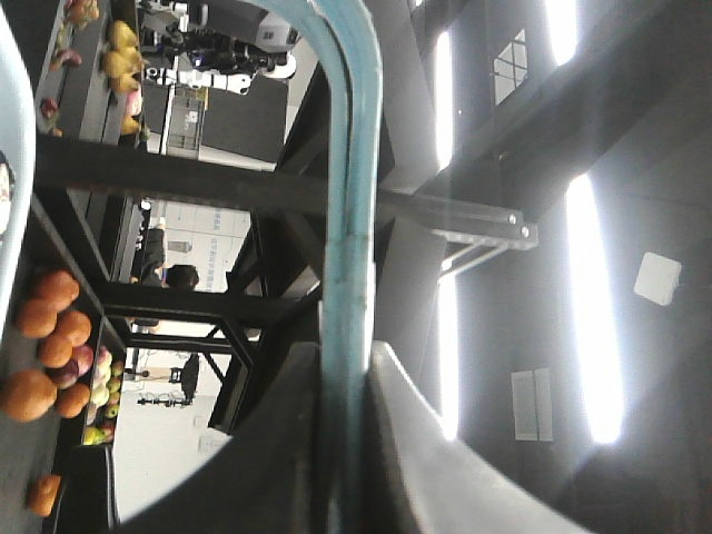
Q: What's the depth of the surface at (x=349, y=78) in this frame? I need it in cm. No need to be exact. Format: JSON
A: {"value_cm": 10}
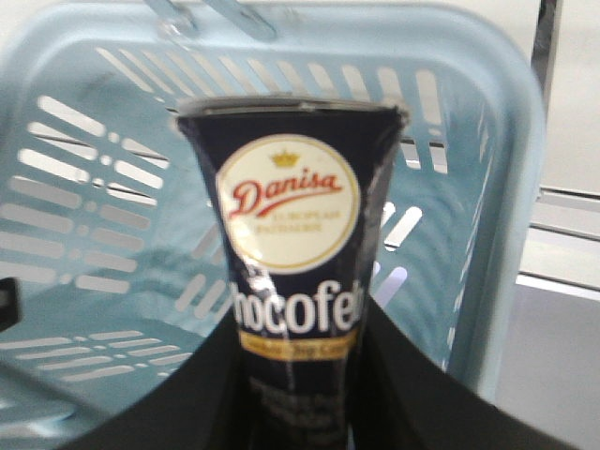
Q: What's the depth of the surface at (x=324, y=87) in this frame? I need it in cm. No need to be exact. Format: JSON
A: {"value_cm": 22}
